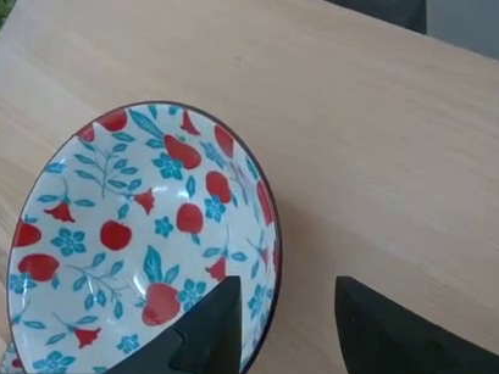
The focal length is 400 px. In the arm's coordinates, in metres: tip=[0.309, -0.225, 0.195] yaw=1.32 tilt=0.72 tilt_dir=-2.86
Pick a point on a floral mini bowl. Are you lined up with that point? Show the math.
Floral mini bowl: pixel (145, 249)
Going straight down, the gripper lands at: (333, 298)
Gap right in the picture ≈ -0.076 m
Gap up in the picture ≈ 0.022 m
Picture right, in the arm's axes = (cos(yaw), sin(yaw)) = (cos(1.32), sin(1.32)) = (0.248, 0.969)
Picture up, in the arm's axes = (-sin(yaw), cos(yaw)) = (-0.969, 0.248)
Move = gap right × picture right + gap up × picture up = -0.076 × (0.248, 0.969) + 0.022 × (-0.969, 0.248) = (-0.040, -0.068) m
Goal = tip + move = (0.309, -0.225) + (-0.040, -0.068) = (0.269, -0.293) m
Length of the move = √((-0.040)² + (-0.068)²) = 0.079 m
Lined up (within 0.02 m)? 0.079 ≥ 0.02, so no
